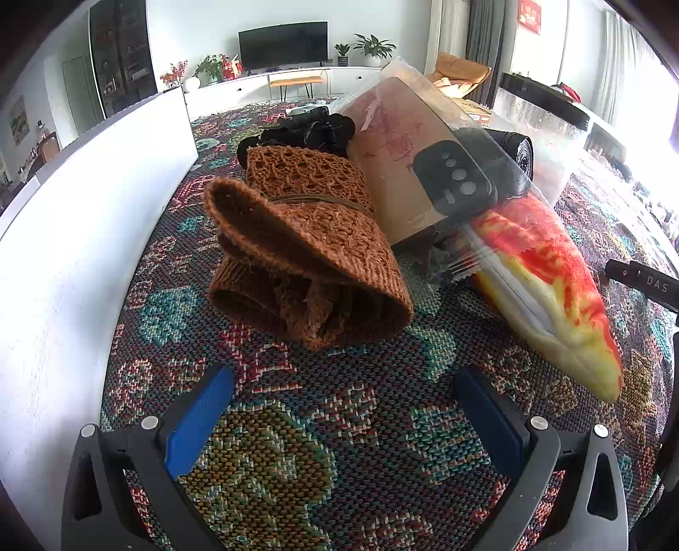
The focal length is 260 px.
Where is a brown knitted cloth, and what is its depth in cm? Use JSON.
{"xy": [310, 272], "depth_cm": 7.9}
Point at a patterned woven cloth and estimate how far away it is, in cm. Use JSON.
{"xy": [333, 448], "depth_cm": 9.2}
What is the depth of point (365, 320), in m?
0.108
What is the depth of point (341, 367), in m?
0.114
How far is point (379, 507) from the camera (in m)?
0.076
